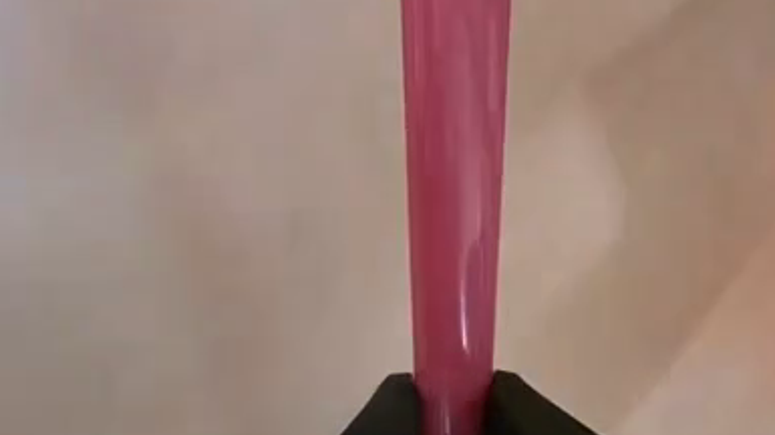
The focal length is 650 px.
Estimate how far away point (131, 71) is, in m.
0.12
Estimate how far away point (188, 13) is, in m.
0.13
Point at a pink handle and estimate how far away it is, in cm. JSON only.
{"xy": [451, 160], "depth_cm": 8.0}
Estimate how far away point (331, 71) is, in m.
0.15
